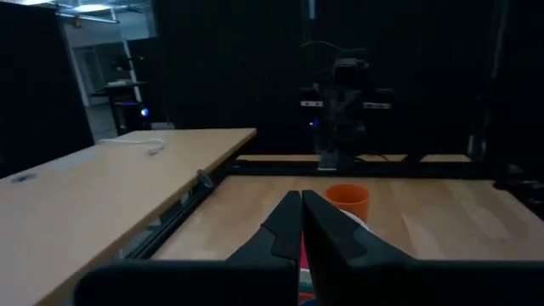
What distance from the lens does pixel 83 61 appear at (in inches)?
148.40

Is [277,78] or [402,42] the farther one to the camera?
[277,78]

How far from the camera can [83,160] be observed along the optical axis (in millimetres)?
1058

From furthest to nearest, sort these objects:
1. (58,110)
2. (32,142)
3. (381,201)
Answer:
(58,110) → (32,142) → (381,201)

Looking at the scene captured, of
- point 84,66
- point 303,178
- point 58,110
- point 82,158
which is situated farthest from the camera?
point 84,66

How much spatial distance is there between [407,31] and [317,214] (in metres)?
1.194

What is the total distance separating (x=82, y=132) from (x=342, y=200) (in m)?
2.476

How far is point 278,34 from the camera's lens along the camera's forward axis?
1.213 meters

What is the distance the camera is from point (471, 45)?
1.001m

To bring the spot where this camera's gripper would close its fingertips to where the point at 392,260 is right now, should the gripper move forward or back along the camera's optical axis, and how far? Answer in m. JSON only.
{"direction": "back", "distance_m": 0.053}

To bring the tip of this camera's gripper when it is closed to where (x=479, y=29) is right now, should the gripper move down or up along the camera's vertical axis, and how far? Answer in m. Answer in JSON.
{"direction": "up", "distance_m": 0.475}

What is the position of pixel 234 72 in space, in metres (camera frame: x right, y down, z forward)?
(-0.192, -0.398, 1.322)

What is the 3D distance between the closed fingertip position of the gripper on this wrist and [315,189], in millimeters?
630

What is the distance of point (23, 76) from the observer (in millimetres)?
1835

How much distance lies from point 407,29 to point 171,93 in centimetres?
114.0

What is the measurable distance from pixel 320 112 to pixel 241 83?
83.6 centimetres

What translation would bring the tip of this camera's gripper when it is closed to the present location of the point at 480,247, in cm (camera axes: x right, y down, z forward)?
(34.7, 14.0, 36.1)

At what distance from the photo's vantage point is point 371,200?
2.140ft

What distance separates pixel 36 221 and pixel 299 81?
1032mm

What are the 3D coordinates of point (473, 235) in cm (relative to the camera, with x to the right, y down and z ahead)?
(36.7, 14.8, 50.1)

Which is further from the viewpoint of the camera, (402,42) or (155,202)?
(402,42)

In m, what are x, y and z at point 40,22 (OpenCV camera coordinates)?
(-1.684, -0.958, 1.963)

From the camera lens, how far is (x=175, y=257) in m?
0.503

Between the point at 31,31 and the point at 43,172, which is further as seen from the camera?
the point at 31,31

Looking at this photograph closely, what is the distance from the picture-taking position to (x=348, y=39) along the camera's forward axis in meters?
1.128

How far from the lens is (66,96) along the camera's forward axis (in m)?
2.132

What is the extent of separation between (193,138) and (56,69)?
63.83 inches
